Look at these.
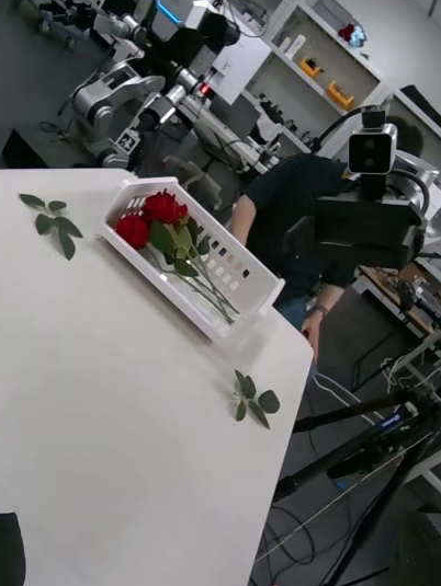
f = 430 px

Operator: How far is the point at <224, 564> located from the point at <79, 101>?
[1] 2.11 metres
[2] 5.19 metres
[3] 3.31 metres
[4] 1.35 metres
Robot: 1
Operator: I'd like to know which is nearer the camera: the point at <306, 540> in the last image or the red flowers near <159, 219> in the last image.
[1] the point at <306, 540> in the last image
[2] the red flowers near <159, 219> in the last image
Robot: 2
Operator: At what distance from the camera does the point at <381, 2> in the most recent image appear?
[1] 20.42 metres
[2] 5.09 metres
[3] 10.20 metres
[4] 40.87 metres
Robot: 2
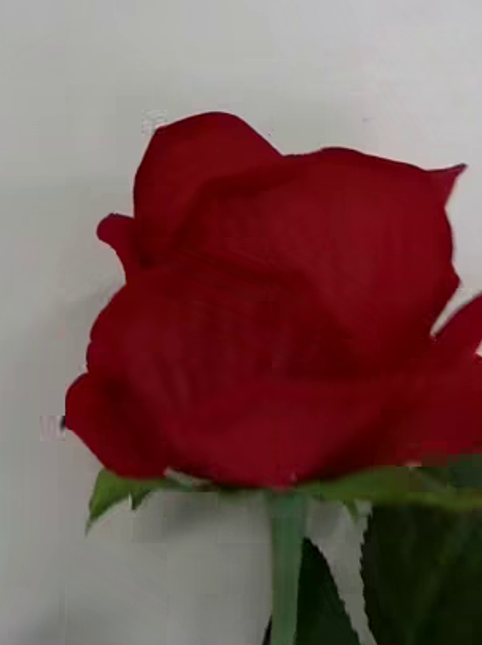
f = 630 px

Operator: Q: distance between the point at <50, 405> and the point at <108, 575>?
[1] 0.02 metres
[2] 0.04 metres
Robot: 2
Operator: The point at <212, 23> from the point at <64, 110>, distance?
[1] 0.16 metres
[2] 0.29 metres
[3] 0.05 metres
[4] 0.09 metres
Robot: 3
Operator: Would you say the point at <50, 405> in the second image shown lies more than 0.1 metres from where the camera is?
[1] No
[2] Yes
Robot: 2
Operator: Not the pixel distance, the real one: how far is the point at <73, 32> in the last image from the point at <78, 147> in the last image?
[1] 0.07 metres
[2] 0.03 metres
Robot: 2
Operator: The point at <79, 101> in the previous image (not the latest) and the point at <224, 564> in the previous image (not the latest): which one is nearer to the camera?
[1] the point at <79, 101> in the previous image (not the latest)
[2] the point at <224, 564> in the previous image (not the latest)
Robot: 2
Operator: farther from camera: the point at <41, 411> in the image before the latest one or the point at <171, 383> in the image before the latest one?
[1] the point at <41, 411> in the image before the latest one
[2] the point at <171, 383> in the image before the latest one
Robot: 2
